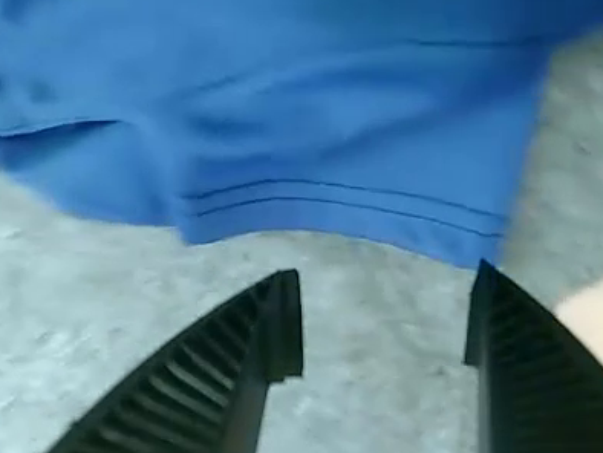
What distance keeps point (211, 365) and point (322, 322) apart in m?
0.13

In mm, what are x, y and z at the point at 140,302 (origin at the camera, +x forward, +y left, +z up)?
(252, 57, -27)

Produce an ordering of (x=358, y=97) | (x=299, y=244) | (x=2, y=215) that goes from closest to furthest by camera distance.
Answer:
(x=358, y=97)
(x=299, y=244)
(x=2, y=215)

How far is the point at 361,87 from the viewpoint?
18.6cm

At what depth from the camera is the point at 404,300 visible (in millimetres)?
219

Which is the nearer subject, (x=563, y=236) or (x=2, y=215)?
(x=563, y=236)

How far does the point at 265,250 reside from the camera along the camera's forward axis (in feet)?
0.75

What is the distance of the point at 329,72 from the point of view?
18.5cm

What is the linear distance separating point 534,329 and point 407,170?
0.09 metres

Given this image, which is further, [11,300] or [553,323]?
[11,300]

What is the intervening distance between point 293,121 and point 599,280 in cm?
9.9

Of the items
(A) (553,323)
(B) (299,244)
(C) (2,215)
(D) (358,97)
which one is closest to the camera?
(A) (553,323)

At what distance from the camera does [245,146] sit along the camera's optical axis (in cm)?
20.2

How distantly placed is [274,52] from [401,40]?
0.04 m

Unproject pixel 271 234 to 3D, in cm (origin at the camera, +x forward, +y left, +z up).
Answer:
(22.5, 1.0, -0.3)

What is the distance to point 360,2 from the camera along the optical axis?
17.7 cm

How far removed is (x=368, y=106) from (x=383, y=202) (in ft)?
0.10

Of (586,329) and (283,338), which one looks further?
(586,329)

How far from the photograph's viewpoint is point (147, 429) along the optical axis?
94 mm

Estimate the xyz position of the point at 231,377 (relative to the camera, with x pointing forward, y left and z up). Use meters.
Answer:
(0.103, 0.010, -0.022)

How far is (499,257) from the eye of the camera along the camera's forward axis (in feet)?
0.66

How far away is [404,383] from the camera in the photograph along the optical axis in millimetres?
231

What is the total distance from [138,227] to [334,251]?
69 millimetres
